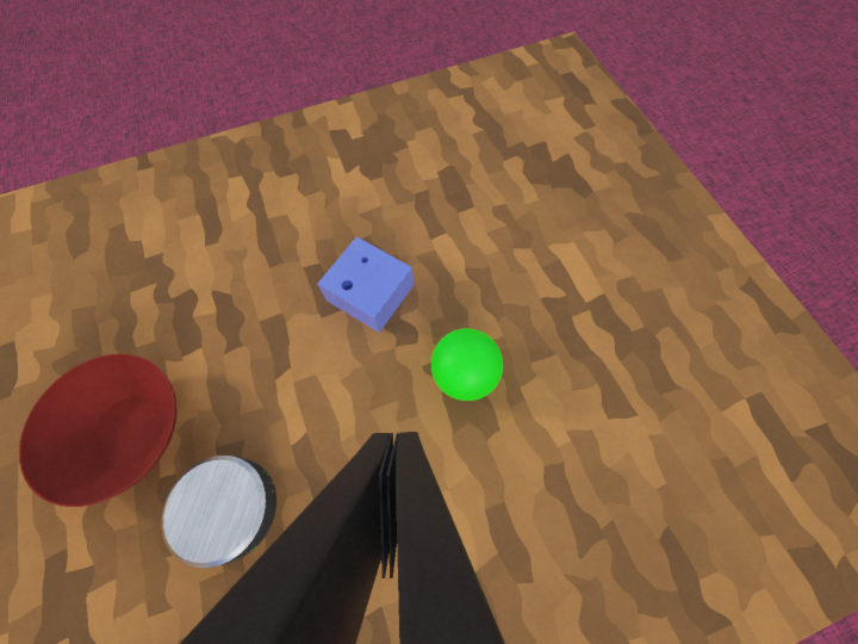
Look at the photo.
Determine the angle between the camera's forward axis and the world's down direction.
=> Approximately 23°
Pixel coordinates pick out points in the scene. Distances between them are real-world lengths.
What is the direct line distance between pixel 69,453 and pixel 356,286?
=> Approximately 30.1 centimetres
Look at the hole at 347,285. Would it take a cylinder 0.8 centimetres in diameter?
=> Yes
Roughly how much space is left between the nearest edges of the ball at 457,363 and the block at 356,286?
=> Approximately 6.5 centimetres
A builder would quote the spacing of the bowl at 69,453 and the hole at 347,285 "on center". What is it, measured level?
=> Approximately 24.8 centimetres
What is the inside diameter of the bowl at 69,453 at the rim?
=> Approximately 12.8 centimetres
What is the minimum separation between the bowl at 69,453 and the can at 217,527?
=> Approximately 2.3 centimetres
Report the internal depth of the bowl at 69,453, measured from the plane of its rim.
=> Approximately 3.8 centimetres
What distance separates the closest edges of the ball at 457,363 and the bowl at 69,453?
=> Approximately 22.9 centimetres
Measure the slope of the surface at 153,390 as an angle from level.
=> Approximately 42°
